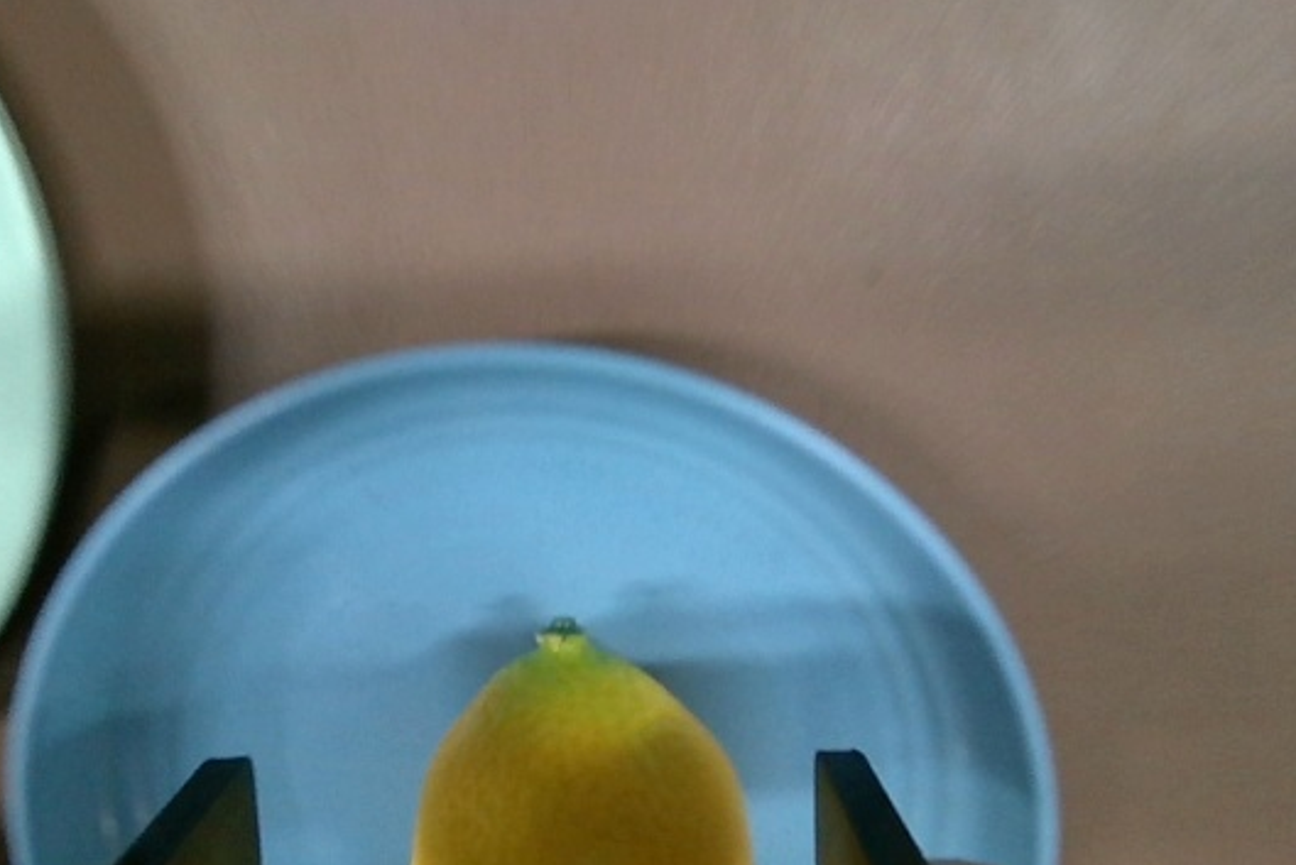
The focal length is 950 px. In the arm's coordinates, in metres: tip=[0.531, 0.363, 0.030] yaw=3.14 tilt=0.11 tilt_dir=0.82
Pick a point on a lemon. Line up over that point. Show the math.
Lemon: pixel (581, 858)
Where the gripper would land: (538, 765)
Gap right in the picture ~ 0.010 m
Gap up in the picture ~ -0.001 m
Picture right, in the arm's axes = (cos(yaw), sin(yaw)) = (cos(3.14), sin(3.14)) = (-1.000, 0.002)
Picture up, in the arm's axes = (-sin(yaw), cos(yaw)) = (-0.002, -1.000)
Move = gap right * picture right + gap up * picture up = 0.010 * (-1.000, 0.002) + (-0.001) * (-0.002, -1.000) = (-0.010, 0.001) m
New position = tip + move = (0.531, 0.363) + (-0.010, 0.001) = (0.521, 0.364) m
Distance to move = sqrt((-0.010)**2 + 0.001**2) = 0.010 m
Lined up before the move (within 0.02 m)? 0.010 < 0.02, so yes
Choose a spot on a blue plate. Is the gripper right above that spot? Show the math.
Blue plate: pixel (309, 586)
Where the gripper would land: (538, 765)
Gap right in the picture ~ -0.049 m
Gap up in the picture ~ 0.022 m
Picture right, in the arm's axes = (cos(yaw), sin(yaw)) = (cos(3.14), sin(3.14)) = (-1.000, 0.002)
Picture up, in the arm's axes = (-sin(yaw), cos(yaw)) = (-0.002, -1.000)
Move = gap right * picture right + gap up * picture up = -0.049 * (-1.000, 0.002) + 0.022 * (-0.002, -1.000) = (0.049, -0.022) m
New position = tip + move = (0.531, 0.363) + (0.049, -0.022) = (0.580, 0.341) m
Distance to move = sqrt(0.049**2 + (-0.022)**2) = 0.054 m
Lined up (within 0.02 m)? 0.054 >= 0.02, so no
